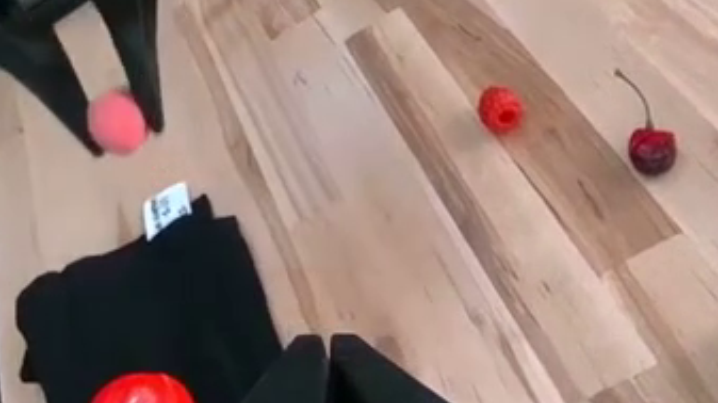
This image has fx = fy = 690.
Q1. how far past point <520, 363> is point <518, 111>, depth-wise
[1] 0.7 inches
[2] 2.3 inches
[3] 1.2 inches
A1. 2

Q2. how far past point <706, 350> is point <378, 126>, depth-wise
[1] 3.3 inches
[2] 4.6 inches
[3] 9.2 inches
[4] 6.5 inches
A2. 2

Q3. how far past point <523, 323> is point <307, 212>, depth-wise
[1] 2.9 inches
[2] 4.8 inches
A3. 1

